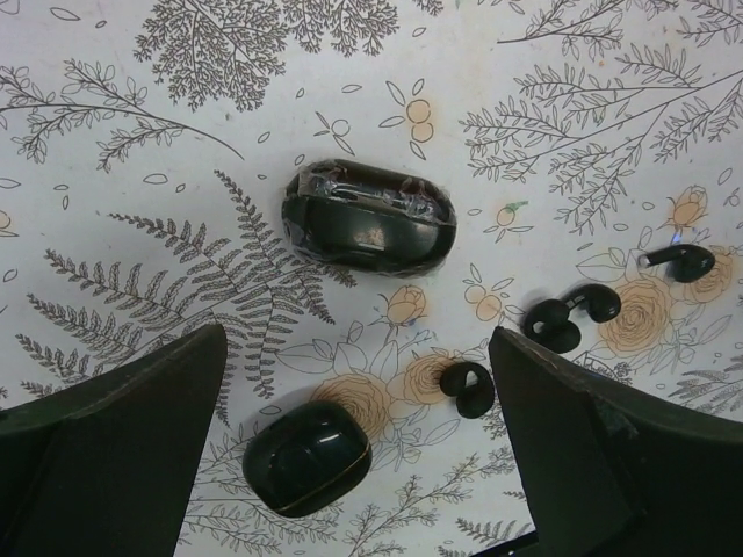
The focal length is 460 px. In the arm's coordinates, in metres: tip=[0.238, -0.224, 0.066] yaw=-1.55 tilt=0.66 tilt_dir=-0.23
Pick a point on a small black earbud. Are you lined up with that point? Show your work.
Small black earbud: pixel (476, 399)
Where the gripper would land if lowered straight down: (338, 297)
Error right in the picture ~ 0.062 m
Error up in the picture ~ -0.050 m
Picture right, in the arm's axes = (cos(yaw), sin(yaw)) = (cos(-1.55), sin(-1.55)) = (0.021, -1.000)
Picture up, in the arm's axes = (-sin(yaw), cos(yaw)) = (1.000, 0.021)
Move = error right * picture right + error up * picture up = 0.062 * (0.021, -1.000) + (-0.050) * (1.000, 0.021) = (-0.049, -0.063) m
Goal = tip + move = (0.238, -0.224) + (-0.049, -0.063) = (0.189, -0.287) m
Length of the move = sqrt((-0.049)**2 + (-0.063)**2) = 0.080 m
Lined up (within 0.02 m)? 0.080 >= 0.02, so no
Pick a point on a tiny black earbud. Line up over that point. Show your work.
Tiny black earbud: pixel (548, 325)
Where the gripper would land if lowered straight down: (338, 297)
Error right in the picture ~ 0.098 m
Error up in the picture ~ -0.017 m
Picture right, in the arm's axes = (cos(yaw), sin(yaw)) = (cos(-1.55), sin(-1.55)) = (0.021, -1.000)
Picture up, in the arm's axes = (-sin(yaw), cos(yaw)) = (1.000, 0.021)
Move = error right * picture right + error up * picture up = 0.098 * (0.021, -1.000) + (-0.017) * (1.000, 0.021) = (-0.015, -0.098) m
Goal = tip + move = (0.238, -0.224) + (-0.015, -0.098) = (0.223, -0.322) m
Length of the move = sqrt((-0.015)**2 + (-0.098)**2) = 0.099 m
Lined up before moving (within 0.02 m)? 0.099 >= 0.02, so no
